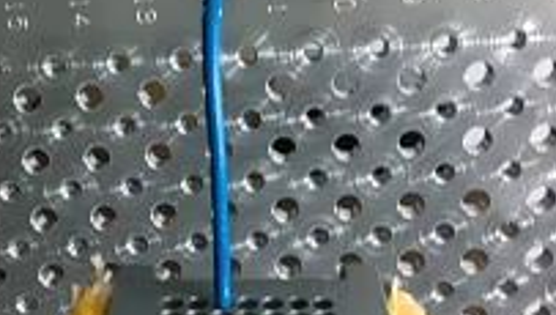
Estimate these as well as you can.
the table at pixel (540, 190) depth estimate - 267 millimetres.
camera-to-spot at (15, 165) distance - 263 millimetres.
the spot at (445, 64) camera depth - 254 millimetres.
the spot at (36, 220) observed depth - 270 millimetres.
the spot at (535, 198) z distance from camera - 267 millimetres.
the spot at (15, 165) / the table at pixel (540, 190) distance - 168 millimetres.
the spot at (513, 127) → the spot at (36, 220) length - 156 millimetres.
camera-to-spot at (538, 269) distance - 270 millimetres.
